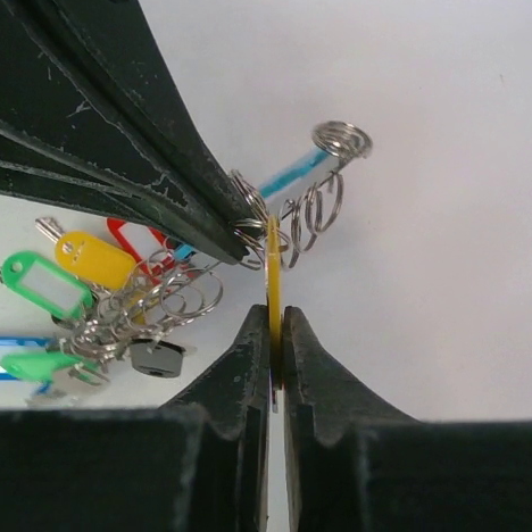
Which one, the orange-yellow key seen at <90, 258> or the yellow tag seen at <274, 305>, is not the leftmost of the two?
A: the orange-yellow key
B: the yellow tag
B
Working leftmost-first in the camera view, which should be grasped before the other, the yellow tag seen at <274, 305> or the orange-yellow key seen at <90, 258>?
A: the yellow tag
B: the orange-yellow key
B
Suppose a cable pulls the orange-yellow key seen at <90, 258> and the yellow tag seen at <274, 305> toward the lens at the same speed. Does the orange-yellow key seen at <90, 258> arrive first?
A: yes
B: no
B
